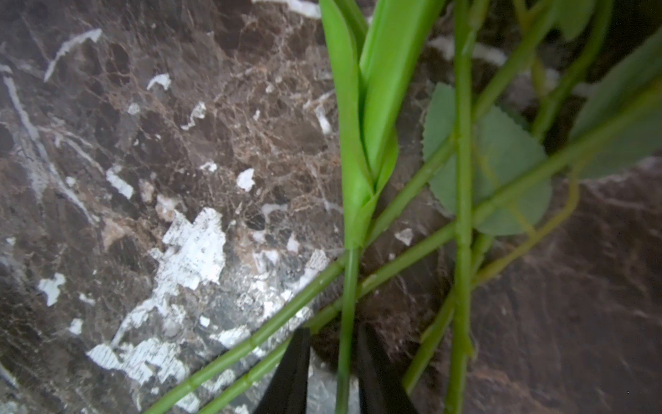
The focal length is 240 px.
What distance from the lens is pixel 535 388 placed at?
0.292 feet

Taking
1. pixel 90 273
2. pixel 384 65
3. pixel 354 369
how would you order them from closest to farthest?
pixel 384 65 → pixel 354 369 → pixel 90 273

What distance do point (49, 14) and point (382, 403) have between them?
222 millimetres

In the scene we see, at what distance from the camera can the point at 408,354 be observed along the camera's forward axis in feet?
0.32

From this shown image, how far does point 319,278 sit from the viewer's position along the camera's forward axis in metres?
0.10

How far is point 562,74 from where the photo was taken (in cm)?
8.3

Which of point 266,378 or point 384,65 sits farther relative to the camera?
point 266,378

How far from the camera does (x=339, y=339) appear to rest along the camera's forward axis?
0.331ft

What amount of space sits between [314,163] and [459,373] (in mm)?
93

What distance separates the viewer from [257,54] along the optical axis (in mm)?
103

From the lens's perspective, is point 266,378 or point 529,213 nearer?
point 529,213

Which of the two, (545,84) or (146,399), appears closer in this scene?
(545,84)

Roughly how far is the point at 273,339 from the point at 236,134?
0.09 m

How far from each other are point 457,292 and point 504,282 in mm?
20

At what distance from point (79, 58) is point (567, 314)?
24.2 centimetres

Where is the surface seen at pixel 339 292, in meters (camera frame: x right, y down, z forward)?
(0.004, 0.034, 0.100)

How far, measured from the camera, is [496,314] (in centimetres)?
9.0

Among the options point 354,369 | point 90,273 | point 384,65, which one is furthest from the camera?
point 90,273

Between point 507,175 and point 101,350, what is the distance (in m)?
0.20

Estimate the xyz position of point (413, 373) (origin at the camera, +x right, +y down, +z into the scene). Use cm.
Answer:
(3.2, 6.1, 9.4)

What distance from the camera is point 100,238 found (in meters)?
0.12

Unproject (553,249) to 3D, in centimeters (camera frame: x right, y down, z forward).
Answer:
(8.1, 1.5, 8.6)

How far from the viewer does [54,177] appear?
0.12 metres
